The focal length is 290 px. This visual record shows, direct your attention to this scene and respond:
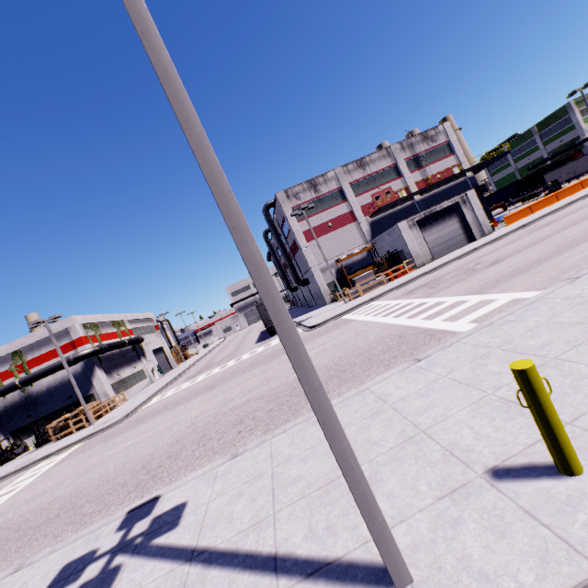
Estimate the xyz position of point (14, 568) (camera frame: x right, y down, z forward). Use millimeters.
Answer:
(-6070, 5950, 6379)

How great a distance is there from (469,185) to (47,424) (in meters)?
57.1

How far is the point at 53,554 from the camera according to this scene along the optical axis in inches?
245

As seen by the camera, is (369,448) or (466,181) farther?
(466,181)

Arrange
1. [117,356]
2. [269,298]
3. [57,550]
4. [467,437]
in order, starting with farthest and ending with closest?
[117,356] → [57,550] → [467,437] → [269,298]

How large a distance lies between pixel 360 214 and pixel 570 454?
36.1 meters

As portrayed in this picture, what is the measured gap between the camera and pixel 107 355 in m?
35.2

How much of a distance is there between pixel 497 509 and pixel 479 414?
1703 mm

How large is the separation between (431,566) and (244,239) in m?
3.50

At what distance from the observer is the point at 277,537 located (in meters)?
3.93

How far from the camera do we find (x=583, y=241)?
12.4 m

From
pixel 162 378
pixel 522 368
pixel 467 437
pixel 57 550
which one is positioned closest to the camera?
pixel 522 368

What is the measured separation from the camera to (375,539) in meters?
2.67

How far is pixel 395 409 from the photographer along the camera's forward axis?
224 inches

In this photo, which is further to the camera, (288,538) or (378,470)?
(378,470)

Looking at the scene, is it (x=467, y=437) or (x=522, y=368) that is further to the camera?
(x=467, y=437)

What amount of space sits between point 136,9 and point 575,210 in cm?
2892

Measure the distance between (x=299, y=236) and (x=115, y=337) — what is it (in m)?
27.3

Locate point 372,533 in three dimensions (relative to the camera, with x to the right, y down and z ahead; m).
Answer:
(0.71, 2.17, 2.67)

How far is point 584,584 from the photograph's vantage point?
219 centimetres

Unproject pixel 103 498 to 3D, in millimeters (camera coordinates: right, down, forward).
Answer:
(-5689, 6100, 8773)

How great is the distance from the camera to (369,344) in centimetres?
1191

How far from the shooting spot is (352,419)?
606cm
